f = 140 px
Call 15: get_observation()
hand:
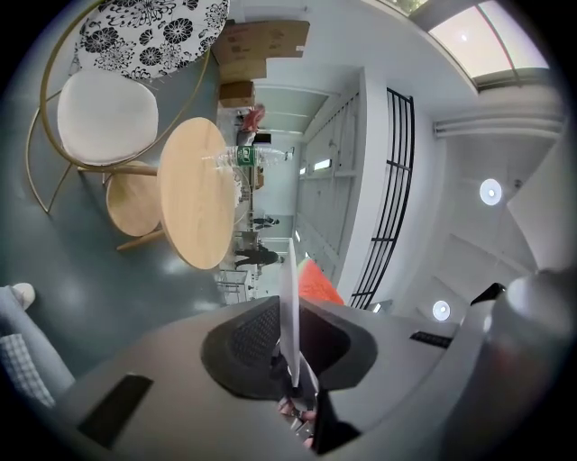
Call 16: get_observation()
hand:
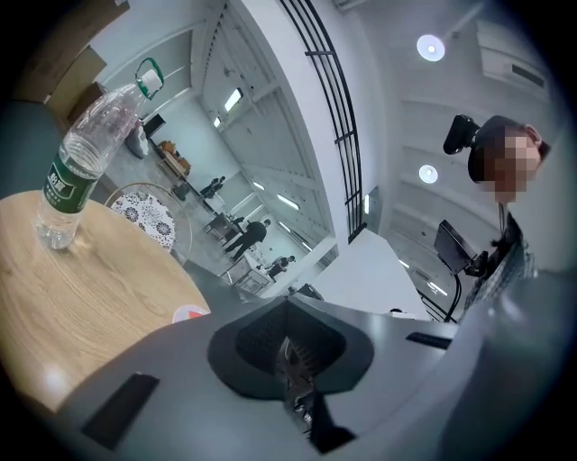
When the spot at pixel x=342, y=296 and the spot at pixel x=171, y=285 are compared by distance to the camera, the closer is the spot at pixel x=171, y=285.
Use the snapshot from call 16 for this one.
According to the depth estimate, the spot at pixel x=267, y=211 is 565cm from the camera.
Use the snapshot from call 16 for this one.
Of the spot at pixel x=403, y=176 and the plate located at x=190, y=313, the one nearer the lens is the plate located at x=190, y=313.
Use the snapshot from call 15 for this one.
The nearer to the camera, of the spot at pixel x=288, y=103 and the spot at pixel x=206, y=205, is the spot at pixel x=206, y=205.
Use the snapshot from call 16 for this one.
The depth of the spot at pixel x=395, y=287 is 251cm.
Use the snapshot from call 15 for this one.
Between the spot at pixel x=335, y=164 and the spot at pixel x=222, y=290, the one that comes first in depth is the spot at pixel x=222, y=290.
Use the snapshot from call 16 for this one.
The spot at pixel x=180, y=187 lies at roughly 323cm from the camera.
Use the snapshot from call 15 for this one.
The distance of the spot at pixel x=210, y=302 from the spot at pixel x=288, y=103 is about 504cm.
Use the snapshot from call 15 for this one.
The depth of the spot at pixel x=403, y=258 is 273cm.
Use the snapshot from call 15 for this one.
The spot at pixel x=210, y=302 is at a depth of 172cm.
